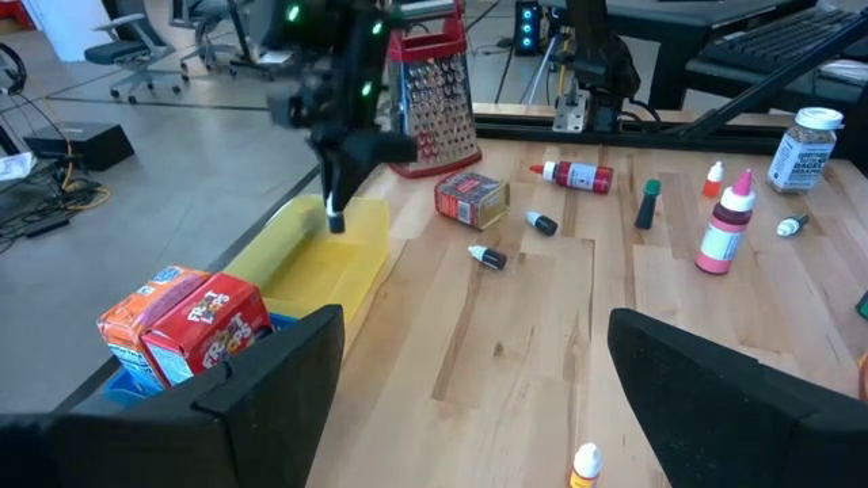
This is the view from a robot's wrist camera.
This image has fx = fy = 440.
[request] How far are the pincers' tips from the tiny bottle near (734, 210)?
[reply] 381 millimetres
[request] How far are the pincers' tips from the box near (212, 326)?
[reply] 257 millimetres
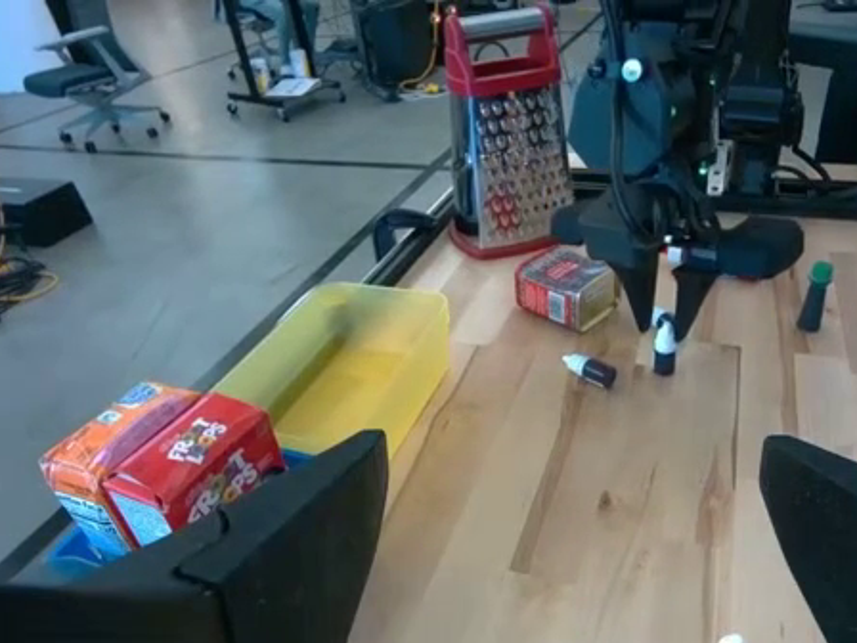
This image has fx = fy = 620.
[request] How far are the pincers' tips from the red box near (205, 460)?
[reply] 259 millimetres
